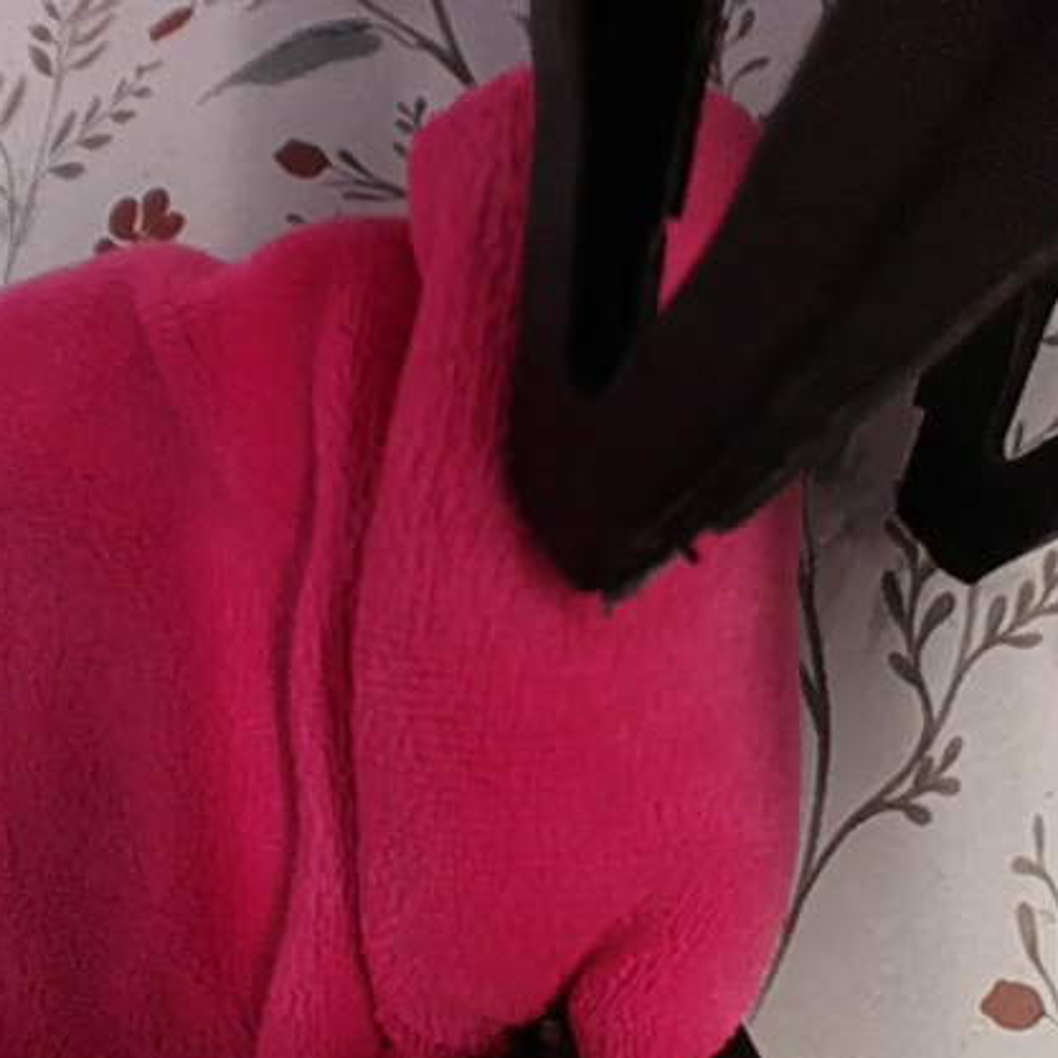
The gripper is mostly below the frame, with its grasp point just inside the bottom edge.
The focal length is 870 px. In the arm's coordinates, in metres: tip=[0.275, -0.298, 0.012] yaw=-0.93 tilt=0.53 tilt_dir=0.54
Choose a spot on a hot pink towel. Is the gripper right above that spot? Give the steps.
Hot pink towel: at (249, 787)
Where the gripper would land: (627, 993)
Gap right in the image ≈ -0.046 m
Gap up in the image ≈ 0.029 m
Image right, in the arm's axes = (cos(yaw), sin(yaw)) = (cos(-0.93), sin(-0.93)) = (0.598, -0.802)
Image up, in the arm's axes = (-sin(yaw), cos(yaw)) = (0.802, 0.598)
Move = gap right · image right + gap up · image up = -0.046 · (0.598, -0.802) + 0.029 · (0.802, 0.598) = (-0.004, 0.054) m
Target = tip + move = (0.275, -0.298) + (-0.004, 0.054) = (0.271, -0.244) m
Length of the move = √((-0.004)² + 0.054²) = 0.054 m
Lined up (within 0.02 m)? 0.054 ≥ 0.02, so no
